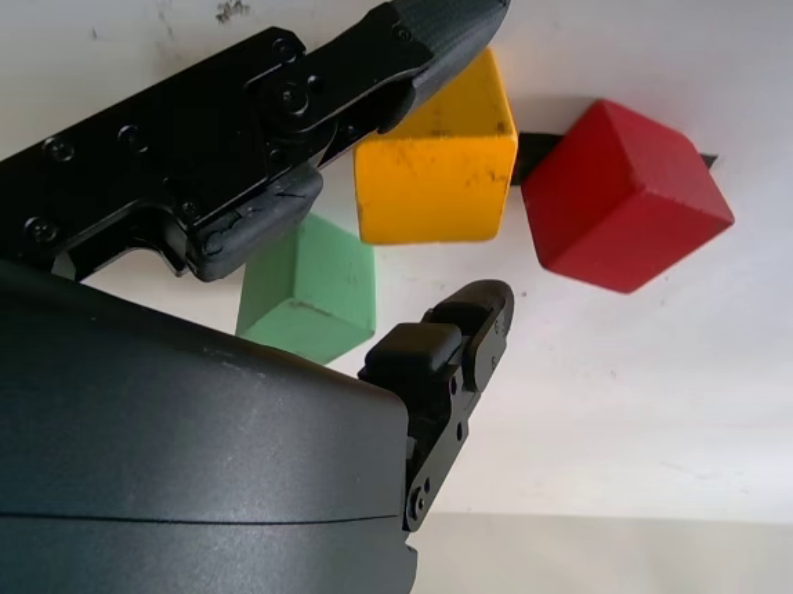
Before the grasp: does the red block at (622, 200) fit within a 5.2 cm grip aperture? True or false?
false
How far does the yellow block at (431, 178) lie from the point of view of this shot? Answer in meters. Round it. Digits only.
0.17
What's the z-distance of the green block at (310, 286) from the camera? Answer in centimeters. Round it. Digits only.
22
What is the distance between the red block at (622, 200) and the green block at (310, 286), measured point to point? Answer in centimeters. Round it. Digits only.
12
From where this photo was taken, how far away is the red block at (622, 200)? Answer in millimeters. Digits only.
172
